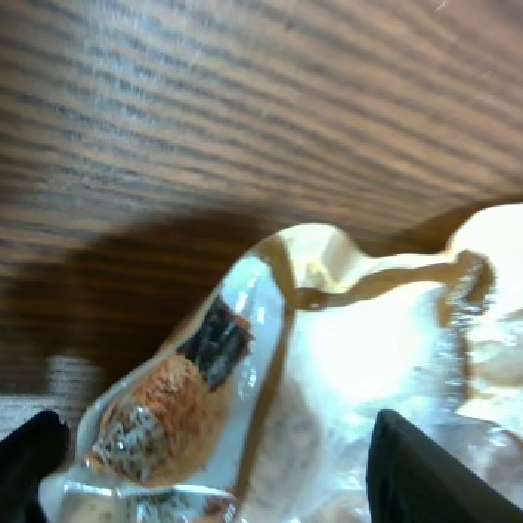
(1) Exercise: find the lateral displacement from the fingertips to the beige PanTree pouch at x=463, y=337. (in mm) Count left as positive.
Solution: -71
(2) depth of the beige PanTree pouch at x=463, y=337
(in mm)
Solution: 132
